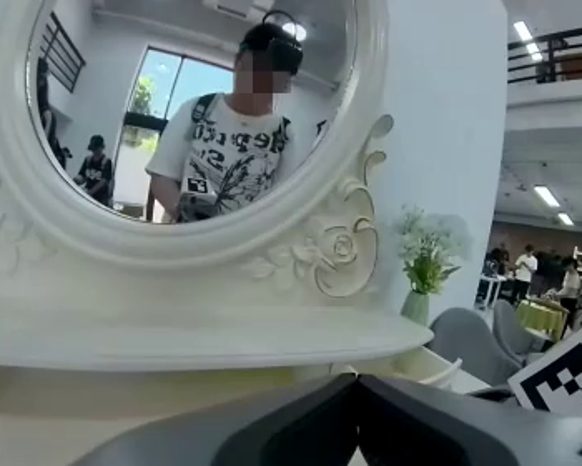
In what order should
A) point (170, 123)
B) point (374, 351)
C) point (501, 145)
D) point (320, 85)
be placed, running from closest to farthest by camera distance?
point (374, 351), point (170, 123), point (320, 85), point (501, 145)

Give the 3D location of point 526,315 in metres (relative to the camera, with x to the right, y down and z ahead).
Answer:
(2.789, 0.990, 2.084)

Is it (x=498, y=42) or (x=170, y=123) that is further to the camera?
(x=498, y=42)

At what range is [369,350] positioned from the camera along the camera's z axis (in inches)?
10.24

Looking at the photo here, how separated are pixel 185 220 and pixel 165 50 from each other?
21.9 centimetres

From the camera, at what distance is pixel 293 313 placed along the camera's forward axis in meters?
0.359

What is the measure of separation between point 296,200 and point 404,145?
0.255m

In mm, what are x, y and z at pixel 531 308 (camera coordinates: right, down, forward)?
(2804, 889, 2031)

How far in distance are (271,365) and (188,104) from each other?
31.9cm

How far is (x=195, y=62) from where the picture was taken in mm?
303

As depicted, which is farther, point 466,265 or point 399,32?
point 466,265

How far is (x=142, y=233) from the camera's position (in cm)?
28.1

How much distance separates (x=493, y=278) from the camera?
4.051 m

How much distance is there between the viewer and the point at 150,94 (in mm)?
289

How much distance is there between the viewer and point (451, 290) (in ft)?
1.978

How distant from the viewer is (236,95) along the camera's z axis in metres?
0.325

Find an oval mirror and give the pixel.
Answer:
(193, 62)

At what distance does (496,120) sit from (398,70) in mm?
514
